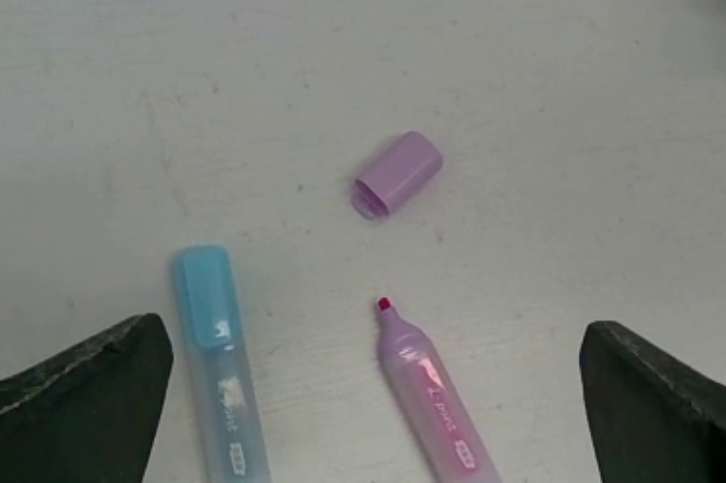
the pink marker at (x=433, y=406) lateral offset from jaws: Right 0.020 m
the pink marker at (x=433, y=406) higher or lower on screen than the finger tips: Lower
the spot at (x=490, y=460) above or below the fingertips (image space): Below
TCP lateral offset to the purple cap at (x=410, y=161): Right 0.009 m
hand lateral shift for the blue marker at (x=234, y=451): Left 0.062 m
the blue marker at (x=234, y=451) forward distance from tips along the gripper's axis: 0.050 m
